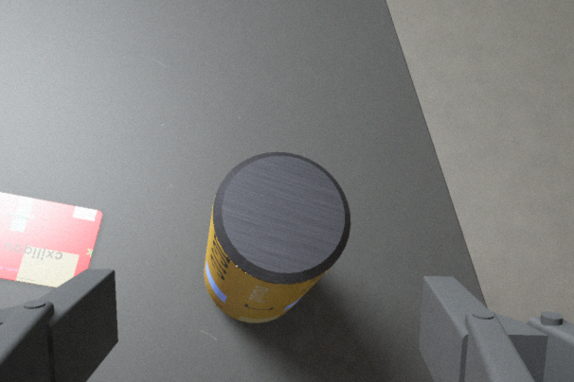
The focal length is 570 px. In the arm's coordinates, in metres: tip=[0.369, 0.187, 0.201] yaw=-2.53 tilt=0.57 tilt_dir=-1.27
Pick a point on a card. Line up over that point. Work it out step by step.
Card: at (21, 237)
Going straight down, the gripper lands at: (223, 367)
Error right in the picture ≈ -0.132 m
Error up in the picture ≈ 0.075 m
Picture right, in the arm's axes = (cos(yaw), sin(yaw)) = (cos(-2.53), sin(-2.53)) = (-0.819, -0.574)
Picture up, in the arm's axes = (-sin(yaw), cos(yaw)) = (0.574, -0.819)
Move = error right * picture right + error up * picture up = -0.132 * (-0.819, -0.574) + 0.075 * (0.574, -0.819) = (0.151, 0.014) m
Goal = tip + move = (0.369, 0.187) + (0.151, 0.014) = (0.520, 0.201) m
Length of the move = sqrt(0.151^2 + 0.014^2) = 0.152 m
Lined up to begin with (within 0.02 m)? 0.152 >= 0.02, so no
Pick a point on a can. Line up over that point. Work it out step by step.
Can: at (273, 234)
Going straight down, the gripper lands at: (223, 367)
Error right in the picture ≈ 0.012 m
Error up in the picture ≈ 0.050 m
Picture right, in the arm's axes = (cos(yaw), sin(yaw)) = (cos(-2.53), sin(-2.53)) = (-0.819, -0.574)
Picture up, in the arm's axes = (-sin(yaw), cos(yaw)) = (0.574, -0.819)
Move = error right * picture right + error up * picture up = 0.012 * (-0.819, -0.574) + 0.050 * (0.574, -0.819) = (0.019, -0.048) m
Goal = tip + move = (0.369, 0.187) + (0.019, -0.048) = (0.388, 0.139) m
Length of the move = sqrt(0.019^2 + (-0.048)^2) = 0.052 m
Lined up to begin with (within 0.02 m)? 0.052 >= 0.02, so no
